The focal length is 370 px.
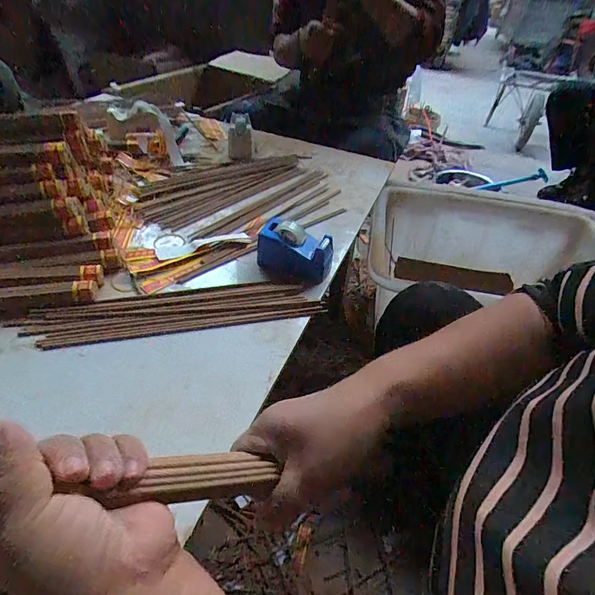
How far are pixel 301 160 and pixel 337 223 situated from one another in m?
0.23

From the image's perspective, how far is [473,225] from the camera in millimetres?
978

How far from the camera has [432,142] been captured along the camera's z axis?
72.61 inches

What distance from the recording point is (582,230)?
0.93m

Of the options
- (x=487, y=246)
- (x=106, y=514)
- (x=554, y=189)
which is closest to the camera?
(x=106, y=514)

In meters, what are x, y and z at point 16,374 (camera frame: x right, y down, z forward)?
(-0.285, 0.077, 0.371)

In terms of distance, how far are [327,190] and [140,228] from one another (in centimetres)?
32.8

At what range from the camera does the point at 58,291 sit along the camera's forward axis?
0.43m

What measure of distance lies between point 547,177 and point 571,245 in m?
0.72

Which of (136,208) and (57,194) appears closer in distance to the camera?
(57,194)

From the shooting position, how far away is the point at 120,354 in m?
0.39

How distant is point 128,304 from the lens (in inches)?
17.20

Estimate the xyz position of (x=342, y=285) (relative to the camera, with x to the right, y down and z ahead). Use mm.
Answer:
(137, -36, 1118)

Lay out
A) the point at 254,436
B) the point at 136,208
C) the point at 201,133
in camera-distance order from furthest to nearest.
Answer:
the point at 201,133, the point at 136,208, the point at 254,436

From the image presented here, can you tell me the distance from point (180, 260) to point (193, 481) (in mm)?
343

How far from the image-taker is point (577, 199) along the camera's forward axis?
58.42 inches

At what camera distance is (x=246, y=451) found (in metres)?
0.24

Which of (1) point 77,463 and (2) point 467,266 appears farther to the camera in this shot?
(2) point 467,266

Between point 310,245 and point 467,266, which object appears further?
point 467,266

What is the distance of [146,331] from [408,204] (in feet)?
2.48

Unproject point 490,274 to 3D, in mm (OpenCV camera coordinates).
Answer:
(541, -66, 1029)

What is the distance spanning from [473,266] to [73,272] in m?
0.97

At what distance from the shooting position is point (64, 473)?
0.18m
